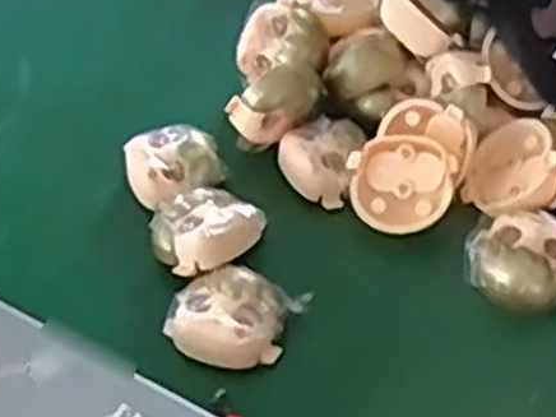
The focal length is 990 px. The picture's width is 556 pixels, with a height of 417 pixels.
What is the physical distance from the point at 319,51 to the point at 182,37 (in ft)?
0.329

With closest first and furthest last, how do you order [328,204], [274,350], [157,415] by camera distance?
[157,415] → [274,350] → [328,204]

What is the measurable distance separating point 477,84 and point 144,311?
193 millimetres

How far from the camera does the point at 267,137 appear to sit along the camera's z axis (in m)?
0.498

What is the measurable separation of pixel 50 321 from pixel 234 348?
0.302ft

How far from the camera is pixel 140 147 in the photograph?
1.603ft

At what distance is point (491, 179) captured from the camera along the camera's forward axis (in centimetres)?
48.2

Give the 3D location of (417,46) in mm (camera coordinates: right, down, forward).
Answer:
(72, -84, 506)

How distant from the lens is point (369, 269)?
1.550ft

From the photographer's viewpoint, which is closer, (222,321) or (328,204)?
(222,321)

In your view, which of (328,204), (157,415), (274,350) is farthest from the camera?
(328,204)

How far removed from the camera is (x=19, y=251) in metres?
0.478

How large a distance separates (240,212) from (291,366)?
0.074 m

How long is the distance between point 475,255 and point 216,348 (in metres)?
0.123

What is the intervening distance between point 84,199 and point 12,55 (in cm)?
11.8

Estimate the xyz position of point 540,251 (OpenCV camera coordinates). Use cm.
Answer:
(11.8, 2.0, 44.1)

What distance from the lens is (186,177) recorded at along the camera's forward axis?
0.483 m

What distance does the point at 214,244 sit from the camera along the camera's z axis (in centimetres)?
44.5

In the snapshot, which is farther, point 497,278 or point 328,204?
point 328,204

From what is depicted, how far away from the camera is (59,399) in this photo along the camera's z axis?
1.319ft

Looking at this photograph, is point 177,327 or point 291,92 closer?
point 177,327

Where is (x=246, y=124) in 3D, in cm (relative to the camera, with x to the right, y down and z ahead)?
(-1.5, -4.2, 49.1)

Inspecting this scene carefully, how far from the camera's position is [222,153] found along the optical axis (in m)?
0.495
